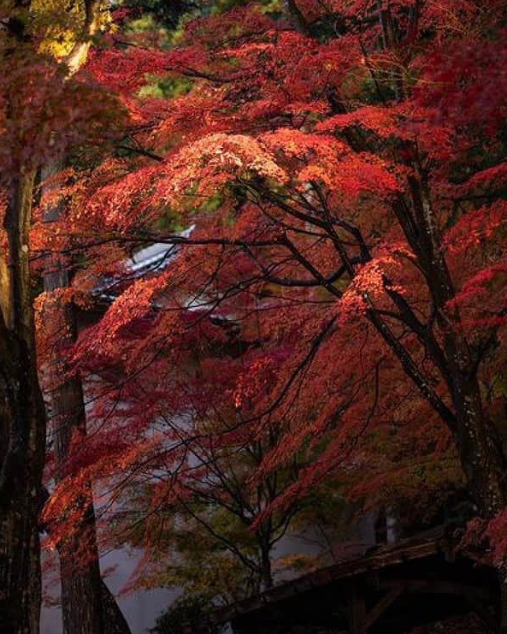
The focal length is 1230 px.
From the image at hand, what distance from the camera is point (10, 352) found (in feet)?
35.2

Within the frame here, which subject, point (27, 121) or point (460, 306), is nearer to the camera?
point (27, 121)

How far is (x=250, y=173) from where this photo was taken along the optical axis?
41.4 feet

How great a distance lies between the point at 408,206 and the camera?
1423 centimetres

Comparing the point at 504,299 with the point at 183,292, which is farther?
the point at 183,292

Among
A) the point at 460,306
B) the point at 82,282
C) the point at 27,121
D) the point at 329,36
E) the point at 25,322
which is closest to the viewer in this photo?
the point at 27,121

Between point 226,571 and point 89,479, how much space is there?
19.2 ft

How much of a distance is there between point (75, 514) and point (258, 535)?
4.12m

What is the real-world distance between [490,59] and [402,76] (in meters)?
5.04

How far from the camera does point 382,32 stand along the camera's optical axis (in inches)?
563

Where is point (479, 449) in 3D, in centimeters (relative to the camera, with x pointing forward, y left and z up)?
(1314, -243, -143)

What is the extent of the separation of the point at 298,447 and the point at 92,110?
7.58 meters

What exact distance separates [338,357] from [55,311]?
5.90 metres

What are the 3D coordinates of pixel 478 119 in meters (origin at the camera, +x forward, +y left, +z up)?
(9.30, -1.70, 1.49)

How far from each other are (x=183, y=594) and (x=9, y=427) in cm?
1348

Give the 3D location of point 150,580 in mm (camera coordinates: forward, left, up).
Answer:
(20608, 1733, -4448)

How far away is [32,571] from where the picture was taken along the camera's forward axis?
10519mm

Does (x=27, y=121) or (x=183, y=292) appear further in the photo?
(x=183, y=292)

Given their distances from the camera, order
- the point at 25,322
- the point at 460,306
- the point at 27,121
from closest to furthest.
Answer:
the point at 27,121 → the point at 25,322 → the point at 460,306

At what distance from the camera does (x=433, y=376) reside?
47.7 ft

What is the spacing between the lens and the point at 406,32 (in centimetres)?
1416

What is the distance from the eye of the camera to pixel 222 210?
836 inches

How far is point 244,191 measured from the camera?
43.3ft
